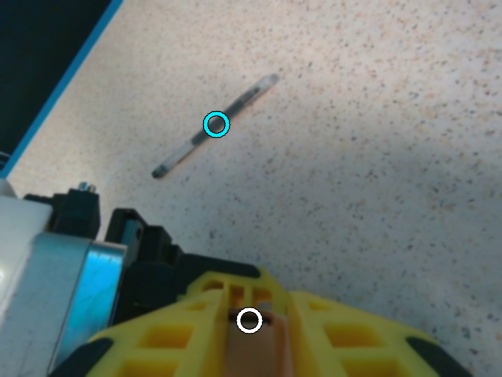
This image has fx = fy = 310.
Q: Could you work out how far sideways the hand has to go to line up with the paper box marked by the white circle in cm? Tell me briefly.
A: About 0.2 centimetres to the left, I think.
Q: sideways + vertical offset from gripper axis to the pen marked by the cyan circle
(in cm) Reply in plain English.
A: 3.4 centimetres to the left and 0.5 centimetres up to line up with the pen marked by the cyan circle.
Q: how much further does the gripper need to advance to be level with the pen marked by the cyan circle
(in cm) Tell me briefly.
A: 20.1 centimetres ahead.
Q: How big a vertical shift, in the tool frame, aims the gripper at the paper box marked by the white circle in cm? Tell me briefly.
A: 0.8 centimetres down in the tool frame.
